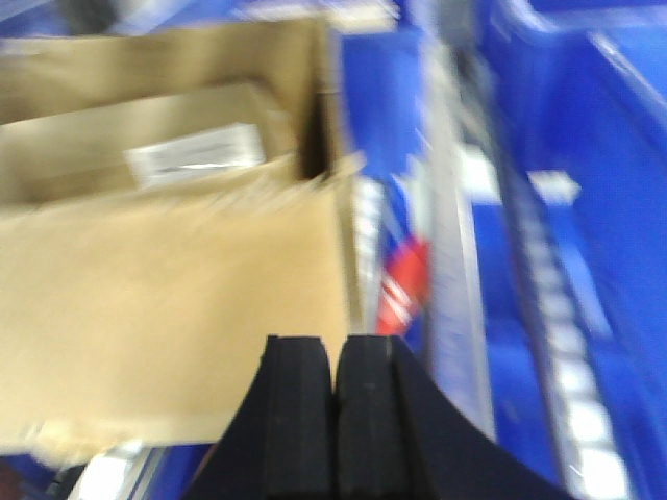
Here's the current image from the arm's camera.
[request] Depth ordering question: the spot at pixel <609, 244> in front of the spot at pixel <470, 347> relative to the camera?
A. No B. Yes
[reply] A.
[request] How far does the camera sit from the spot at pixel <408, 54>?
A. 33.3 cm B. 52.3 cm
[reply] B.
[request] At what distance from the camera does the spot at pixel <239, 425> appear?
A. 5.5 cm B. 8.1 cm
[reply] B.
